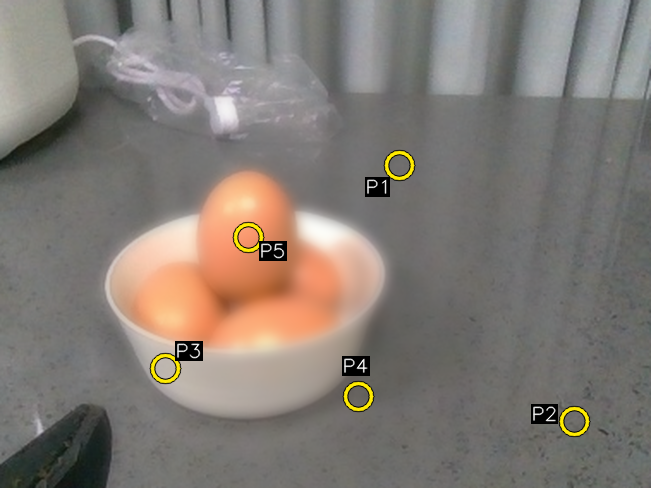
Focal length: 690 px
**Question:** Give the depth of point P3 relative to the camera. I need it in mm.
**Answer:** About 264 millimeters

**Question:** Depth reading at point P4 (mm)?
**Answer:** About 293 millimeters

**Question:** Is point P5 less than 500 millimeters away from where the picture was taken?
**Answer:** Yep

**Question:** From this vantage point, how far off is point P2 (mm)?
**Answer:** About 280 millimeters

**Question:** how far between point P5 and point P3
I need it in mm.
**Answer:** About 61 millimeters

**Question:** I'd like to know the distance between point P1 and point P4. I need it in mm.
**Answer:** About 278 millimeters

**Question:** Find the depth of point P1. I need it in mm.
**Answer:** About 537 millimeters

